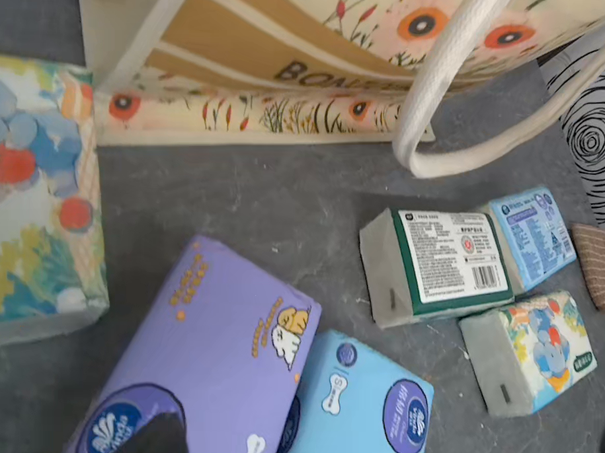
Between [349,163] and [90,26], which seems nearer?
[90,26]

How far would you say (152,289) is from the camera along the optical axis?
33.0 cm

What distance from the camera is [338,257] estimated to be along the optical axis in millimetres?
409

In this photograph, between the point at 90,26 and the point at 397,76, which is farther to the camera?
the point at 397,76

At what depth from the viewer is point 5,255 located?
24.7 cm

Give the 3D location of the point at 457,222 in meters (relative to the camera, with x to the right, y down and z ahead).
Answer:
(0.150, -0.003, 0.411)

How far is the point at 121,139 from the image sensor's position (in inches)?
13.79

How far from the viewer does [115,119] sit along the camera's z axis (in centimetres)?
34.9

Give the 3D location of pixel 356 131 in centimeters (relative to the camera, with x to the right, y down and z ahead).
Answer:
(5.9, -9.5, 46.7)

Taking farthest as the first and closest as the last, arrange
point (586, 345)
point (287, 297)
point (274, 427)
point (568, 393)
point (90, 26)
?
point (568, 393)
point (586, 345)
point (90, 26)
point (287, 297)
point (274, 427)

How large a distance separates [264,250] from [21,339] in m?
0.15

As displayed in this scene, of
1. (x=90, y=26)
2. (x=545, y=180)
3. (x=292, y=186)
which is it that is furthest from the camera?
(x=545, y=180)

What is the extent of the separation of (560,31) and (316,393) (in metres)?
0.31

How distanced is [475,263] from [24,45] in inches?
15.30

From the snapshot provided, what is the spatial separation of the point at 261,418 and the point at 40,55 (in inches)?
10.93

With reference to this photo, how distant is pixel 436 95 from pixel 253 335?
0.562ft

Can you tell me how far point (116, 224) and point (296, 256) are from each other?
134 millimetres

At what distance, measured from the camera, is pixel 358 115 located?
0.47 metres

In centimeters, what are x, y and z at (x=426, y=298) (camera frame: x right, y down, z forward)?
(10.4, 5.6, 36.3)

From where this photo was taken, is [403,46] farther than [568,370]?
No

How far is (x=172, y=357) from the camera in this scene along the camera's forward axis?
26.2cm

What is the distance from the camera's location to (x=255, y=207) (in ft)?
1.27

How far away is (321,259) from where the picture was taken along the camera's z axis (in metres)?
0.40
